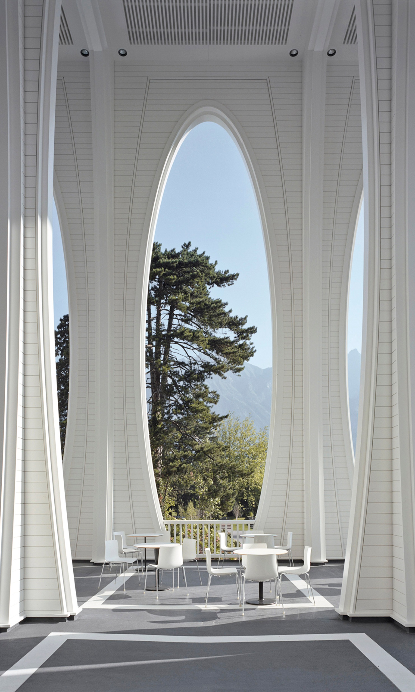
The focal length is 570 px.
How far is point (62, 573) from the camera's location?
545 centimetres

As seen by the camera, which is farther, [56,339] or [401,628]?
[56,339]

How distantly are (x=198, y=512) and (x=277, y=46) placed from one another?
19774 mm

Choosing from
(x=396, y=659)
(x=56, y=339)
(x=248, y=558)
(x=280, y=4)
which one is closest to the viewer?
(x=396, y=659)

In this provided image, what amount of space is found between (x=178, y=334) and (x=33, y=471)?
54.4 ft

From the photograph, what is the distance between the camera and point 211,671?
4.05 metres

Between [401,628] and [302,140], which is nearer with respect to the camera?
[401,628]

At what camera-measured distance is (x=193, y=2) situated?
27.4 ft

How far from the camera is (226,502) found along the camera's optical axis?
2472 centimetres

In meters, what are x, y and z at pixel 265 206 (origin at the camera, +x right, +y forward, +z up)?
(1.02, 9.94, 2.44)

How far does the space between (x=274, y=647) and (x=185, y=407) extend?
17509 mm

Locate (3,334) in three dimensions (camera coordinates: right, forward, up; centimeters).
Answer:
(-193, 538, 11)

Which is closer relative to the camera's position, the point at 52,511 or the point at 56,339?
the point at 52,511

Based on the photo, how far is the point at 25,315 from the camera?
559 cm

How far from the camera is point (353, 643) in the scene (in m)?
4.66

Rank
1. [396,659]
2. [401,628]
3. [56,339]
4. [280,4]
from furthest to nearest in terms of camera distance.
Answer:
[56,339], [280,4], [401,628], [396,659]

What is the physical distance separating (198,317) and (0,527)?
18378 millimetres

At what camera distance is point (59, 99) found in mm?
9531

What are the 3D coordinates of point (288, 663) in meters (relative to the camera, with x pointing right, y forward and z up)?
(0.60, 4.20, -2.34)

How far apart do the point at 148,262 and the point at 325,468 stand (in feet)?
15.4

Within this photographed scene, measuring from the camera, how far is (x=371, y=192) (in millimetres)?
5648

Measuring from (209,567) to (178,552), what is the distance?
78 centimetres

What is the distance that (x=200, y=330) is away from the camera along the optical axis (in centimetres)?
2200
